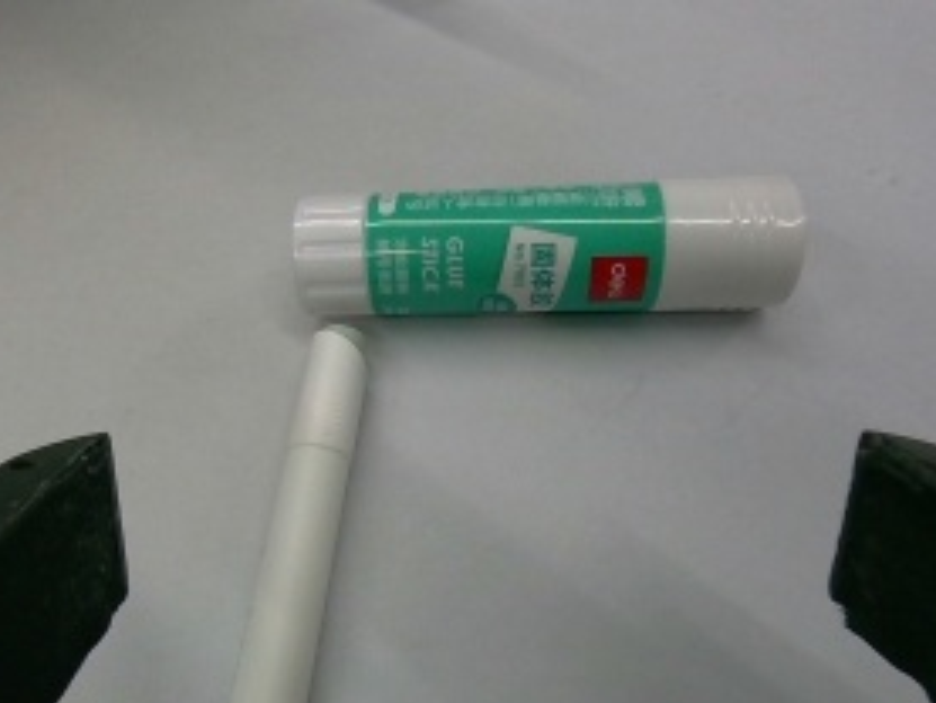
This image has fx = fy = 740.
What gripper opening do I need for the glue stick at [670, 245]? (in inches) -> 0.9 inches
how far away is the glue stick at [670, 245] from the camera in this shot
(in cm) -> 13.7 centimetres
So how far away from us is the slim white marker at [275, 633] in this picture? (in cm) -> 12.1 centimetres
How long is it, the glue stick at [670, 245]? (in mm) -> 96 millimetres
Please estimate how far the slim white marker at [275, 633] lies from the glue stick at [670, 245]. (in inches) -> 3.9 inches
